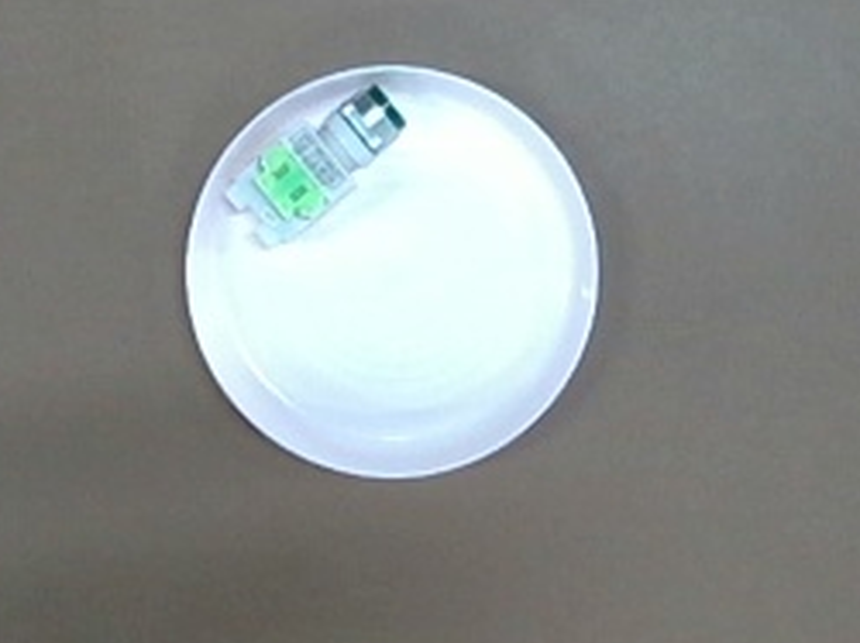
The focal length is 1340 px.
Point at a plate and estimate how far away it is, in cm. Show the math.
Pixel: (393, 345)
Edge pixels: (187, 271), (596, 271)
Size in the image = 596 - 187 = 409 px
Physical size ≈ 18.5 cm
Distance = focal length · physical size / size in the image = 1340 · 18.5 / 409 = 60.6 cm
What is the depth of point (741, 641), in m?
0.622
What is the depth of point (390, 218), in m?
0.609
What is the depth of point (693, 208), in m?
0.606
